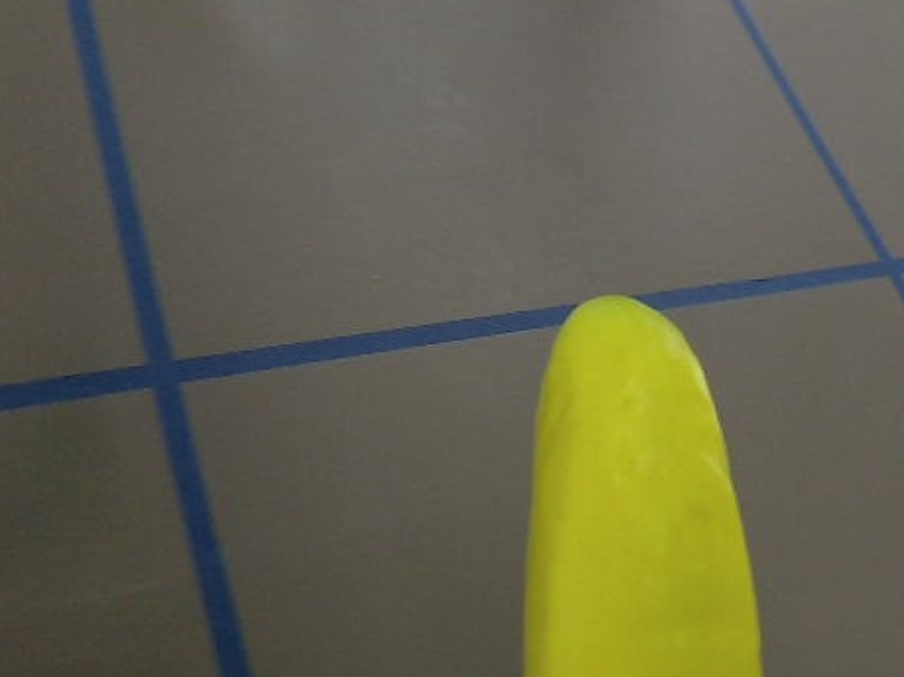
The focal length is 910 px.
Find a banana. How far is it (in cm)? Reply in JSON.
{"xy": [643, 674], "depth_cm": 14.0}
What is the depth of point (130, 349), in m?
0.359
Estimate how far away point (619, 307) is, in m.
0.189
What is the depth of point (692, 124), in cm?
53.1
